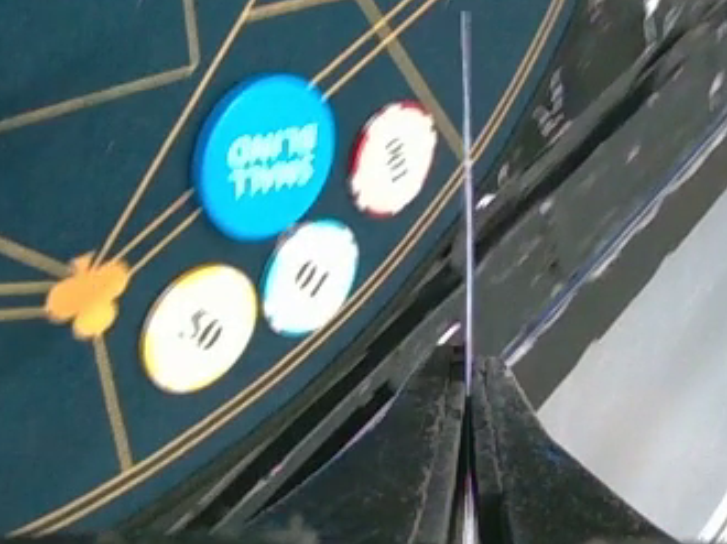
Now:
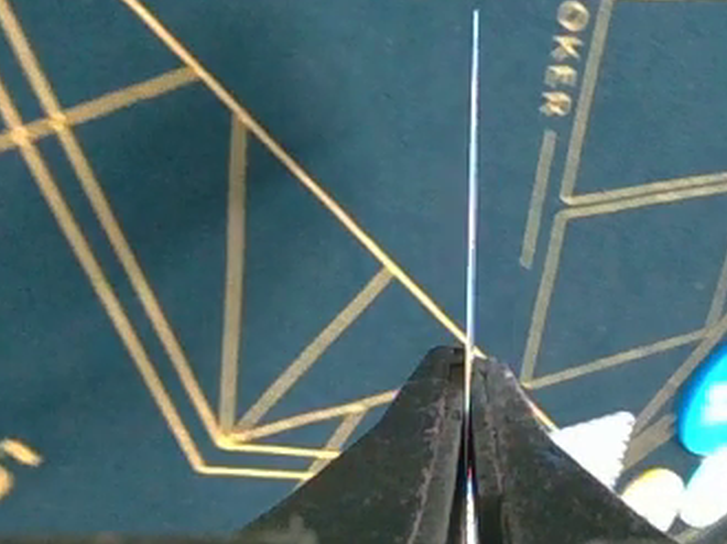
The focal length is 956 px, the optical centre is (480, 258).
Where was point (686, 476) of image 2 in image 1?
[255, 272]
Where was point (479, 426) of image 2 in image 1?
on the gripper
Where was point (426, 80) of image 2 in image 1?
out of view
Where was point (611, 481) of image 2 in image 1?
[121, 292]
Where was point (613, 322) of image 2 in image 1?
out of view
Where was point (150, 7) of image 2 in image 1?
out of view
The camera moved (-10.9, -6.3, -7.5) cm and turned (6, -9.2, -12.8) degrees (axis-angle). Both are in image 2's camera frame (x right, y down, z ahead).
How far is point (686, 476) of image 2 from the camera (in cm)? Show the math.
In image 1: (255, 272)
Lens distortion: small
With the camera's turn undone = (255, 272) rotated by (-6, 9.2, 12.8) degrees = (402, 338)
Disparity in x = 402 - 686 = -284 px
Pixels from centre = 402 - 480 = -78 px
Depth = (focal length * move right - pixels from centre * move ahead) / disparity = (956 * (-10.9) - (-78) * (-7.5)) / (-284) = (-10420.4 - 585) / (-284) = -11005.4 / (-284) = 38.8 cm
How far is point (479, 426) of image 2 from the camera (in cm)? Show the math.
In image 1: it moves with the camera, so can't triangulate
Estimated depth ≈ 11.0 cm
